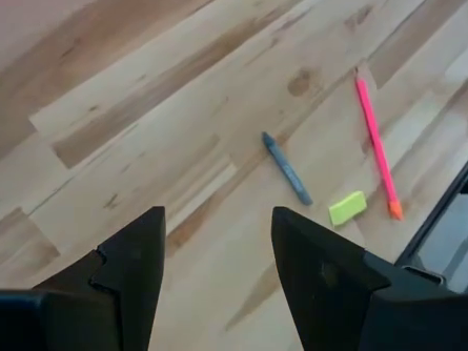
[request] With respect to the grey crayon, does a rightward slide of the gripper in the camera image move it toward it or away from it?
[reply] Toward it.
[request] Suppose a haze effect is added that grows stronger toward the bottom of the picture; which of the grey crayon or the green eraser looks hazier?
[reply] The green eraser.
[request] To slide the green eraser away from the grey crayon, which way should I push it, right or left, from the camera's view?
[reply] Right.
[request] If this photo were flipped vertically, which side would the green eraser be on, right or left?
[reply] Right.
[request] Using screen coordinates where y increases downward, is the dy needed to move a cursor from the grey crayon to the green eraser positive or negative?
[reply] Positive.
